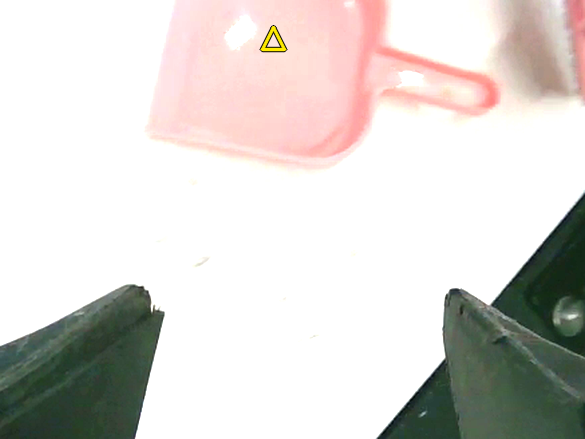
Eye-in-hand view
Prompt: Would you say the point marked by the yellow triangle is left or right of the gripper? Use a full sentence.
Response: With the gripper as reference, the point marked by the yellow triangle sits to the left.

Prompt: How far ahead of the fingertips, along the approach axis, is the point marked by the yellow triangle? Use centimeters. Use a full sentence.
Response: The along-axis distance from the fingertips to the point marked by the yellow triangle works out to 23 cm.

